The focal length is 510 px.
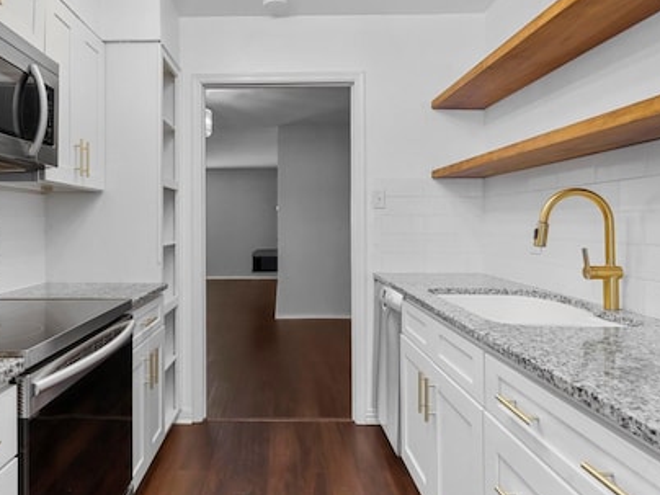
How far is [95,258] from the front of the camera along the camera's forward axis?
230cm

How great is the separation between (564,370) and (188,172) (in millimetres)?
2174

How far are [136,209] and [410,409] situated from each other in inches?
59.3

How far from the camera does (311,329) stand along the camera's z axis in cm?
536

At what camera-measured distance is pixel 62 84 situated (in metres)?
1.83

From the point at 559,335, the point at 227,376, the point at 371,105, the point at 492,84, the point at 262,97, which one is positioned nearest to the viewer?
the point at 559,335

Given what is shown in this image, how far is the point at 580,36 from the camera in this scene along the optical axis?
187 centimetres

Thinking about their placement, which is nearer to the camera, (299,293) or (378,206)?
(378,206)

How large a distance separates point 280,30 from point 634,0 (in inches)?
69.5

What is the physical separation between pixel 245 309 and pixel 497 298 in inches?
183

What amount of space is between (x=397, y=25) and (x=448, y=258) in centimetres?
135

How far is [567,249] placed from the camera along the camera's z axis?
86.5 inches

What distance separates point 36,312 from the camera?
4.96ft

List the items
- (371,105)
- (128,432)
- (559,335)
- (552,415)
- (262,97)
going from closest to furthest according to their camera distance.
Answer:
(552,415) < (559,335) < (128,432) < (371,105) < (262,97)

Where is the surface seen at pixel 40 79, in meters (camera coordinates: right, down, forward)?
(-0.88, -0.51, 1.41)

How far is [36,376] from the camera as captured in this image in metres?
1.05

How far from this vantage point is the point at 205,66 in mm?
2756

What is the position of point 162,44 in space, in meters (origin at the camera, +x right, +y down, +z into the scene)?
(-0.81, -0.98, 2.31)

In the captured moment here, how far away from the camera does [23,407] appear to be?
1013 mm

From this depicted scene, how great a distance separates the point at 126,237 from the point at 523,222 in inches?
74.0

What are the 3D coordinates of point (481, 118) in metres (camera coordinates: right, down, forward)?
(0.84, -0.74, 2.96)

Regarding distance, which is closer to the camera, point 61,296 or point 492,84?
point 61,296

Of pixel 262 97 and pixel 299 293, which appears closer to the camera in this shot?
pixel 262 97
